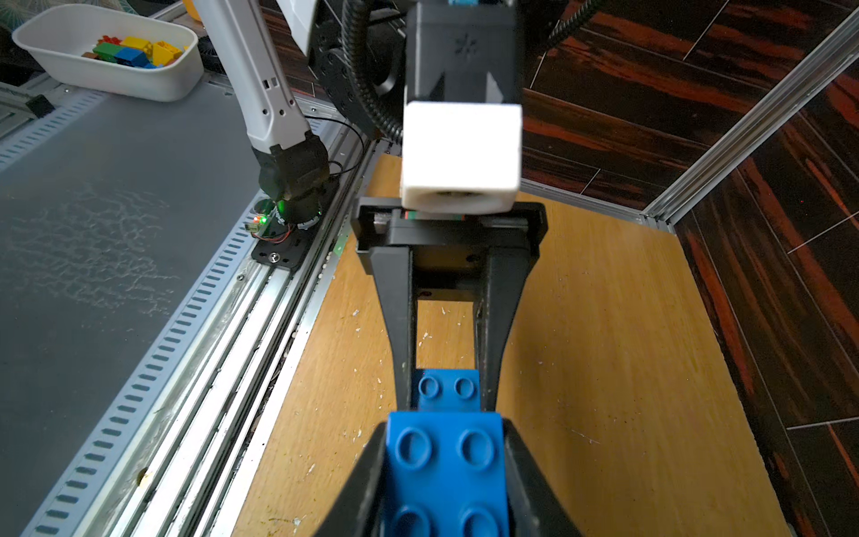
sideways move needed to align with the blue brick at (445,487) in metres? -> 0.002 m right.
